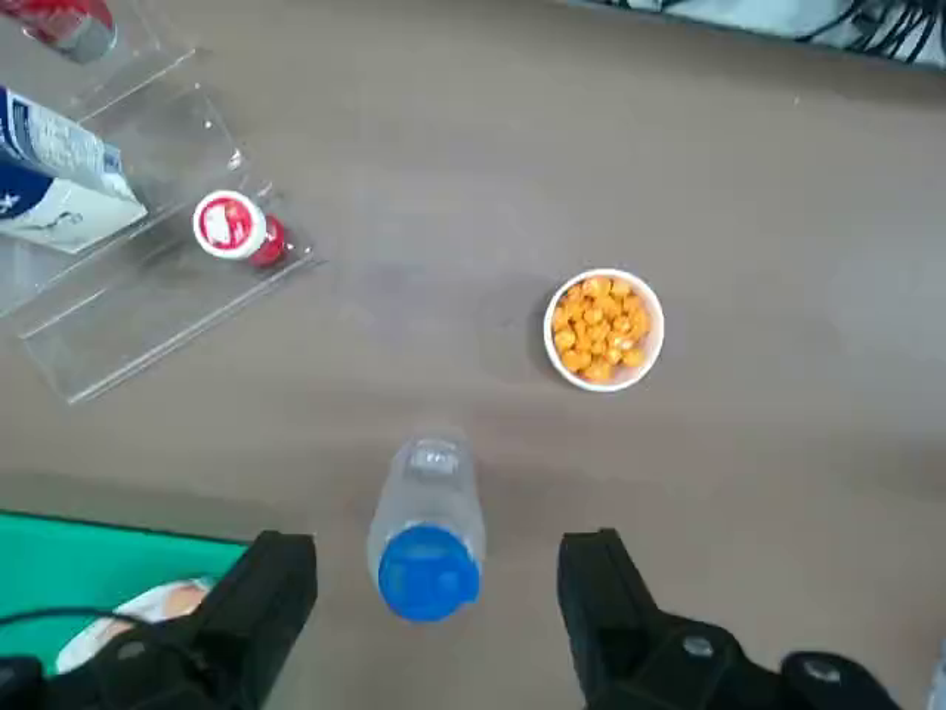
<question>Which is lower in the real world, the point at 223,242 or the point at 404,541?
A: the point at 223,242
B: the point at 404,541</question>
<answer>A</answer>
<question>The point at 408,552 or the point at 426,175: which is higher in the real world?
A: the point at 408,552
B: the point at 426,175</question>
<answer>A</answer>
